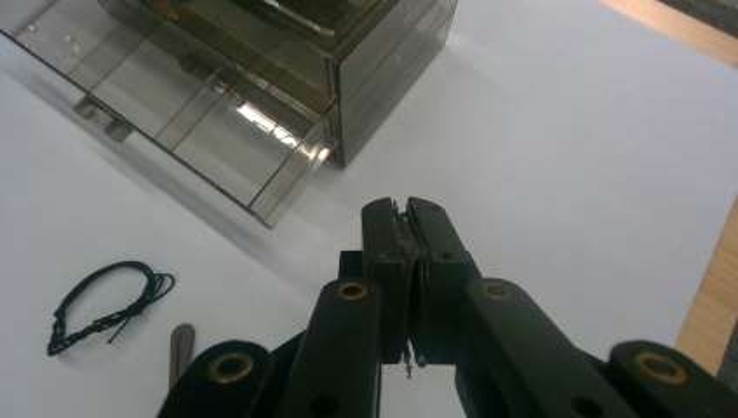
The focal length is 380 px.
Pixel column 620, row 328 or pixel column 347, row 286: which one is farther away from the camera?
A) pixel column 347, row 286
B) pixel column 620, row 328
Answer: B
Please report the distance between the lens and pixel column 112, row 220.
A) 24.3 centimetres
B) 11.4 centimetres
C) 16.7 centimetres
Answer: A
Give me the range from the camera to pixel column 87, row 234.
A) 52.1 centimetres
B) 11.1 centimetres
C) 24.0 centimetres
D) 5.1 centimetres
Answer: C
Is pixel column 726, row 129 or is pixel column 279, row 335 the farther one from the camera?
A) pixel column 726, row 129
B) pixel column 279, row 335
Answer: A
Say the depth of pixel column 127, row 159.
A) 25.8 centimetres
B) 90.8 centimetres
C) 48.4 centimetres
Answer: A
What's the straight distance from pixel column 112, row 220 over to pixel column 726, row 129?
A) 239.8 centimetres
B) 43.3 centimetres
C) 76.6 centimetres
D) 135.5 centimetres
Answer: B
